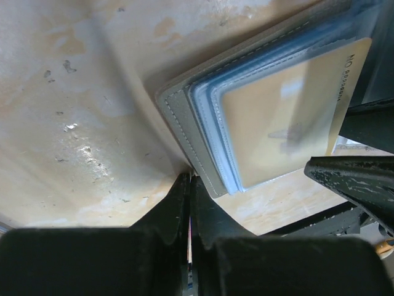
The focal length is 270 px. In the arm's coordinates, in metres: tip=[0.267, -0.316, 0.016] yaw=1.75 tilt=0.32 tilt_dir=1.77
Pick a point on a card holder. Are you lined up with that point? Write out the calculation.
Card holder: at (188, 123)
Going straight down, the gripper lands at: (187, 178)
Error right in the image ≈ -0.003 m
Error up in the image ≈ 0.052 m
Image right, in the arm's axes = (cos(yaw), sin(yaw)) = (cos(1.75), sin(1.75)) = (-0.178, 0.984)
Image up, in the arm's axes = (-sin(yaw), cos(yaw)) = (-0.984, -0.178)
Move = error right × image right + error up × image up = -0.003 × (-0.178, 0.984) + 0.052 × (-0.984, -0.178) = (-0.051, -0.012) m
Target = tip + move = (0.267, -0.316) + (-0.051, -0.012) = (0.216, -0.328) m
Distance to move = √((-0.051)² + (-0.012)²) = 0.052 m
Lined up (within 0.02 m)? 0.052 ≥ 0.02, so no
